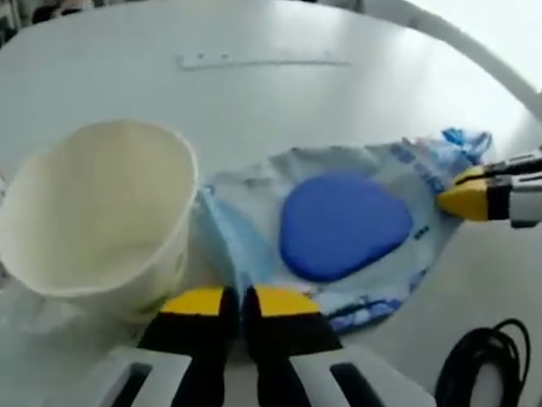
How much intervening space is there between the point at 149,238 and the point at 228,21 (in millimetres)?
515

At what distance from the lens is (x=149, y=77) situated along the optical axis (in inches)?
10.27

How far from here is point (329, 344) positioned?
0.071m

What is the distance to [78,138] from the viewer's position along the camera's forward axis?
0.081 metres

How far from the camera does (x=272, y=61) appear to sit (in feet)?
1.110

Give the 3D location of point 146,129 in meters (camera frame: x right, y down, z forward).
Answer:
(-0.047, -0.028, 0.089)

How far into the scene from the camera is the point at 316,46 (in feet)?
1.391

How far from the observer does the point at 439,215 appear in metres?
0.188

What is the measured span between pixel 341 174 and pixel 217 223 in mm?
103

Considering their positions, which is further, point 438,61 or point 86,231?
point 438,61

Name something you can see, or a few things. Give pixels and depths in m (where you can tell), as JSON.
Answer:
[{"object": "coiled black cable", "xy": [475, 374]}, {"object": "cream paper cup", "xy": [96, 220], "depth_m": 0.103}, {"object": "white table", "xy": [127, 80], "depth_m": 0.252}]

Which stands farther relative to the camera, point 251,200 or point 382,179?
point 382,179

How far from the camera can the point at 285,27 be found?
0.476m

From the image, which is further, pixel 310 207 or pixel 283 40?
pixel 283 40

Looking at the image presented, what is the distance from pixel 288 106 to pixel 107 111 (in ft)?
0.624

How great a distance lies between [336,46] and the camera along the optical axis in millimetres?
453

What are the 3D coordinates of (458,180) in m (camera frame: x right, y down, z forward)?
(0.165, -0.015, 0.187)

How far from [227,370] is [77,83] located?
0.340m
